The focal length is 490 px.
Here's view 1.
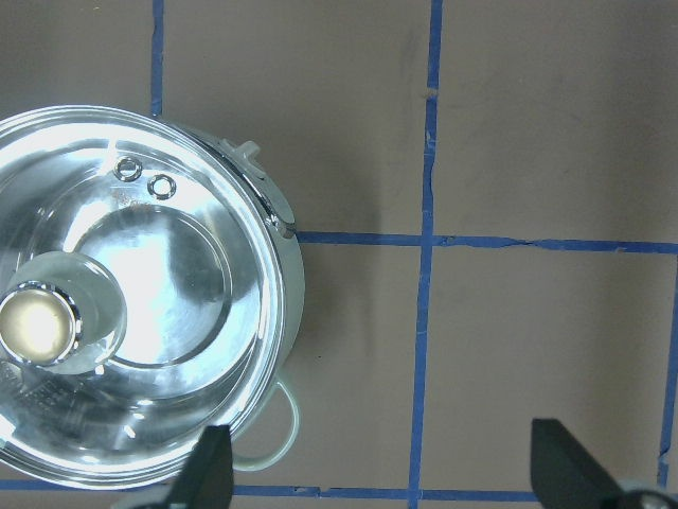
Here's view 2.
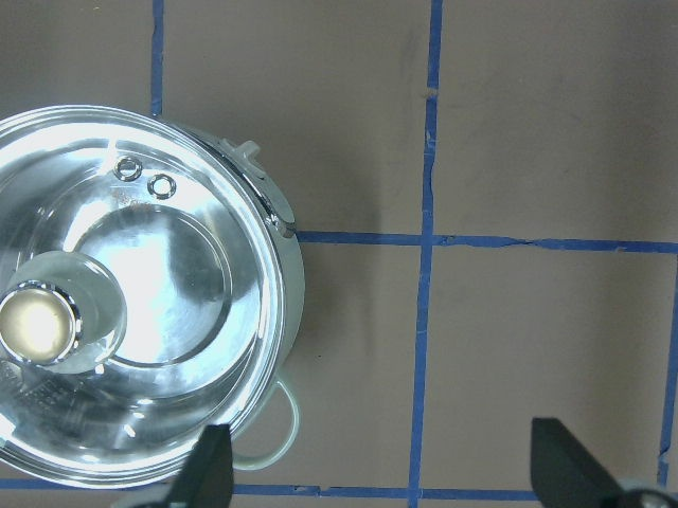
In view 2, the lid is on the left.
